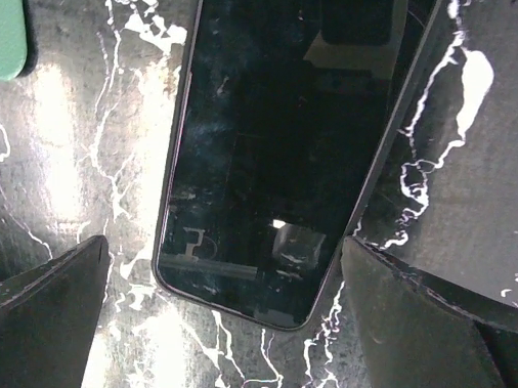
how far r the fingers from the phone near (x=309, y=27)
0.080 m.
